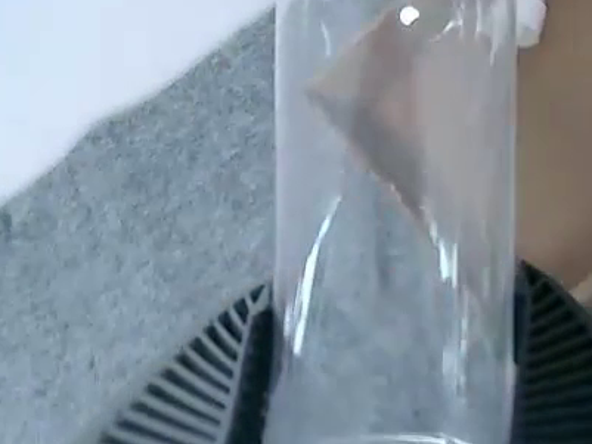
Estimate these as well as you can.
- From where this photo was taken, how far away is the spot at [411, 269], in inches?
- 5.3 inches
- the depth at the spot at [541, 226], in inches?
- 13.4 inches
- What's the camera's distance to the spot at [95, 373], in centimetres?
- 43.4 centimetres
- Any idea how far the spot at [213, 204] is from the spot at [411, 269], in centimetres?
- 30.5 centimetres
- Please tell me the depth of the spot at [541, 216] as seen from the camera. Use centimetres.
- 34.1 centimetres
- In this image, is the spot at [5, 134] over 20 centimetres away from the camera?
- Yes
